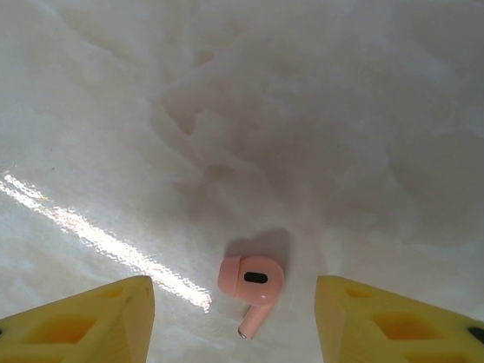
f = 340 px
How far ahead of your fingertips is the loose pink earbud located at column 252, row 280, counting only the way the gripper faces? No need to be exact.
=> 1 cm.
